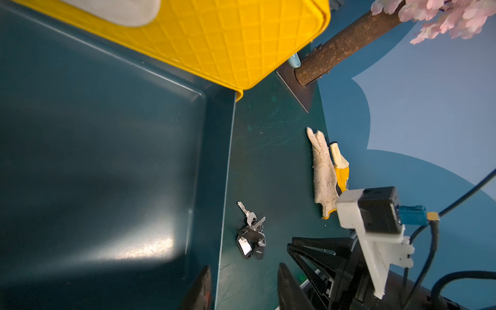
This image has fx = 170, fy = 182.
The left/right gap between the gripper fingers and the drawer at pixel [107, 134] measures 4 in to the left.
Seen from the hand camera, aiming at the drawer at pixel [107, 134] calls for a shift up.
To be level with the drawer at pixel [107, 134], the gripper must still advance 3 in.
